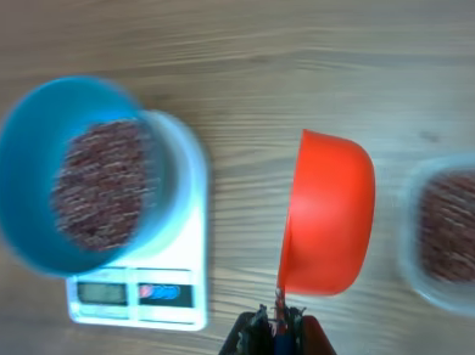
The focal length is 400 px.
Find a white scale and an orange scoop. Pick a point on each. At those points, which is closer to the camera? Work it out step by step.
White scale: at (145, 291), depth ≈ 39.7 cm
Orange scoop: at (333, 190), depth ≈ 12.5 cm
Comparison: 12.5 < 39.7
Closer to the camera: orange scoop
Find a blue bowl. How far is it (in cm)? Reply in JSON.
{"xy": [76, 102], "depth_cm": 36.6}
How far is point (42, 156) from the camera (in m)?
0.380
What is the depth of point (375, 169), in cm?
37.1
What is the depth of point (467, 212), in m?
0.318
